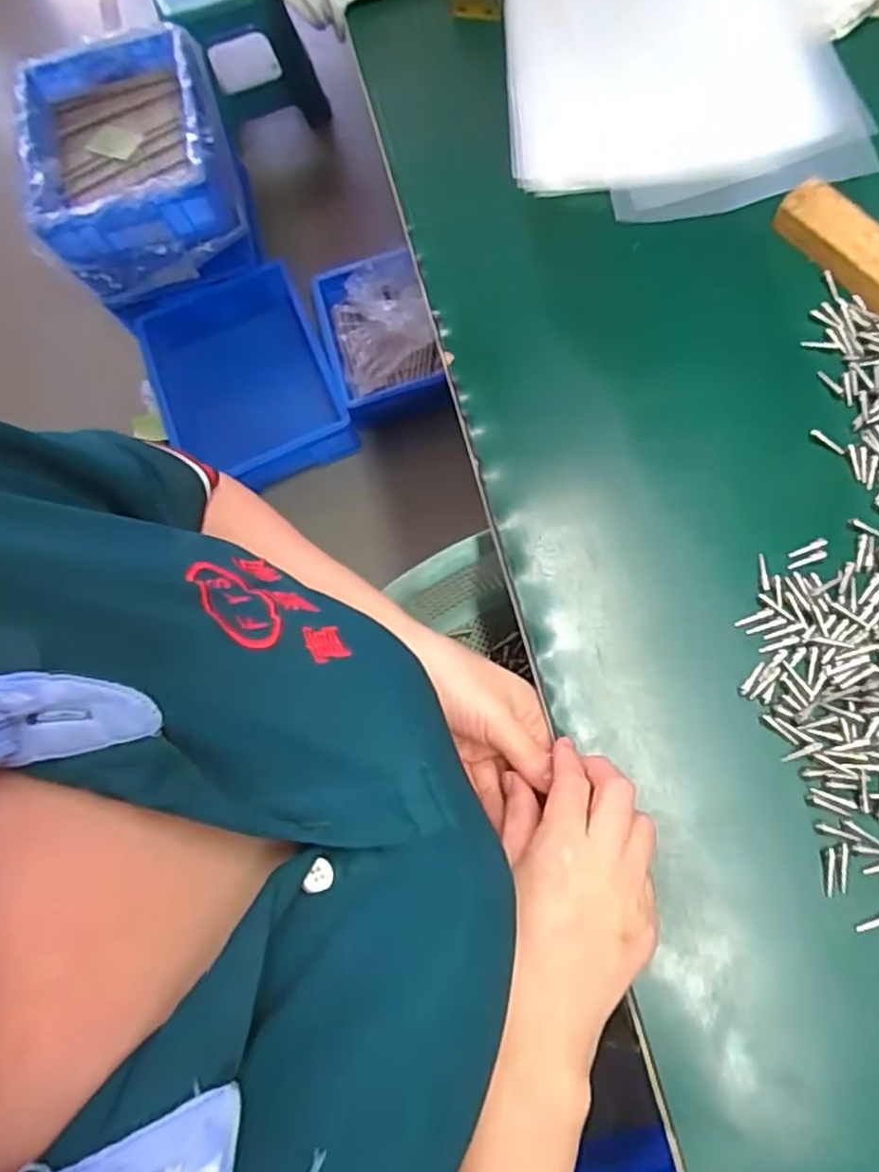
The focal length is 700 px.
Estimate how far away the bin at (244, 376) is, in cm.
126.2
